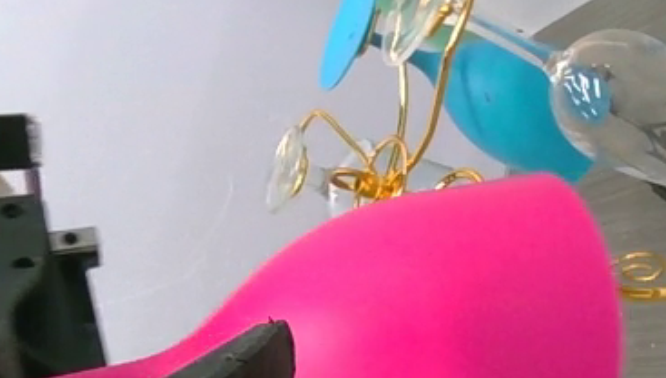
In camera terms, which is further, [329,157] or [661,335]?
[329,157]

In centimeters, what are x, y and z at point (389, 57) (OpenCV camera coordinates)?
(2.8, -6.2, 38.4)

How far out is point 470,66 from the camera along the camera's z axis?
0.464 meters

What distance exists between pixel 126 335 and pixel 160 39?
312 millimetres

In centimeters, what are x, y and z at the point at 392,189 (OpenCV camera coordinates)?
(3.1, 0.1, 39.9)

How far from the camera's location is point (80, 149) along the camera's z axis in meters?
0.849

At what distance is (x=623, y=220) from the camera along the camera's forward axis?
70.7cm

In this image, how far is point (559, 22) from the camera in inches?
37.37

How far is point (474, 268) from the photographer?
0.204 metres

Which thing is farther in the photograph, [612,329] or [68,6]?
[68,6]

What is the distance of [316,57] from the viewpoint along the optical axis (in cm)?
96.7

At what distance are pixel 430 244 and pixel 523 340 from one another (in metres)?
0.036

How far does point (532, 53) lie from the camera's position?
0.373 meters

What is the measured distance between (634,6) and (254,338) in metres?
0.779

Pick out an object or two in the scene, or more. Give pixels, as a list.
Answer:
- blue glass (501, 108)
- pink glass (456, 308)

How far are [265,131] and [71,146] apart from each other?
19.7cm

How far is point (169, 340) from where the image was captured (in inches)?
33.21

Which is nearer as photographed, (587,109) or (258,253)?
(587,109)
